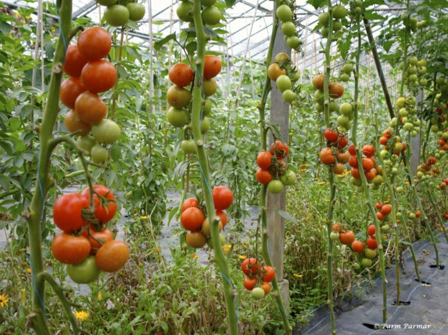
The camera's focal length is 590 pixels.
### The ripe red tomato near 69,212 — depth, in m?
1.04

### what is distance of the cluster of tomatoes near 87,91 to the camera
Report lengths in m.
1.10

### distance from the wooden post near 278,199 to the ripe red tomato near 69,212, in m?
1.83

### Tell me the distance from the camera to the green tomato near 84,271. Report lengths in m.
1.06

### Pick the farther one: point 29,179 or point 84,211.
point 29,179

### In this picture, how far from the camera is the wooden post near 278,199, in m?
2.78

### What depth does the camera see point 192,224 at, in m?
1.35

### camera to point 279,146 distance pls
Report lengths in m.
1.89

